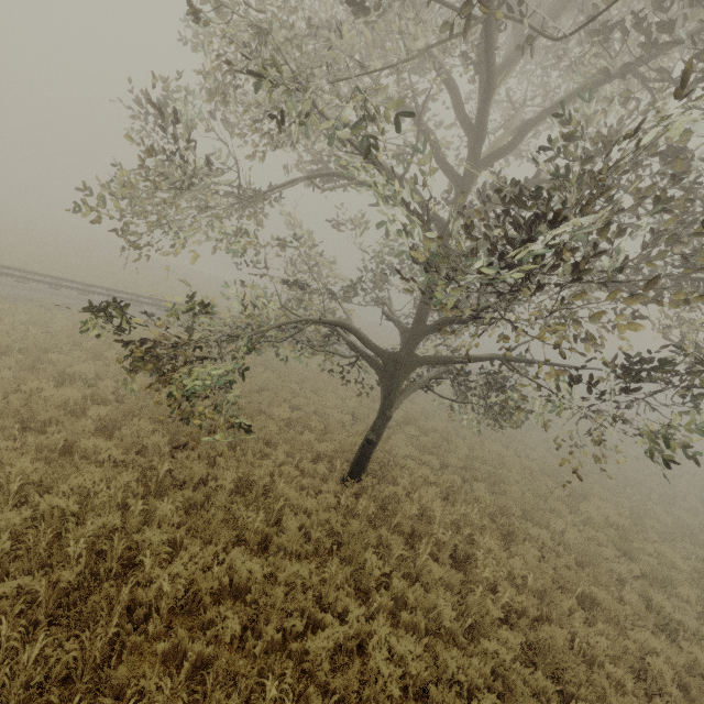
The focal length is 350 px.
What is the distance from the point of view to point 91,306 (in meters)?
6.17

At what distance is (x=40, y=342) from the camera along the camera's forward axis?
10.7 m

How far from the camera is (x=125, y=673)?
3.75 meters

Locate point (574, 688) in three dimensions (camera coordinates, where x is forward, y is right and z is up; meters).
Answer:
(5.58, 3.53, -5.33)

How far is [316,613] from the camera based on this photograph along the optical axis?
17.8 feet

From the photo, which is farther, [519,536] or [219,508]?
[519,536]

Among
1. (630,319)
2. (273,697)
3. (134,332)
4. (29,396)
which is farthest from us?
(134,332)

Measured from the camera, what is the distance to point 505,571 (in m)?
7.16

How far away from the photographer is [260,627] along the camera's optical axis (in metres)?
4.94

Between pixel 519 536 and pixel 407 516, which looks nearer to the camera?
pixel 407 516

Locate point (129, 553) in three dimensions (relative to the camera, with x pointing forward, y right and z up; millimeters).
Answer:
(5383, -3406, -3087)

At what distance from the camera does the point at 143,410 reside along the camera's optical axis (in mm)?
9117

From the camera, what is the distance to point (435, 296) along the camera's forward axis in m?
5.05

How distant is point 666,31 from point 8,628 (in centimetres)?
1107

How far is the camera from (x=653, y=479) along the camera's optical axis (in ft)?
63.2

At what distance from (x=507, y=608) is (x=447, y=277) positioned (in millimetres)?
6264

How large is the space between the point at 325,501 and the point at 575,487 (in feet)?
36.6

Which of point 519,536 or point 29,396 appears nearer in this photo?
point 29,396

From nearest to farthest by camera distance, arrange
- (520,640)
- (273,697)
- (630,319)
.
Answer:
(273,697), (520,640), (630,319)

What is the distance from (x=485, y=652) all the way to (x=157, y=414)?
8.53m

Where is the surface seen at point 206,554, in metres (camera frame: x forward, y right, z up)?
(5.32, -2.20, -3.07)

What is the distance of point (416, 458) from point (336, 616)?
666 cm

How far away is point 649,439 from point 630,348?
2.56 meters
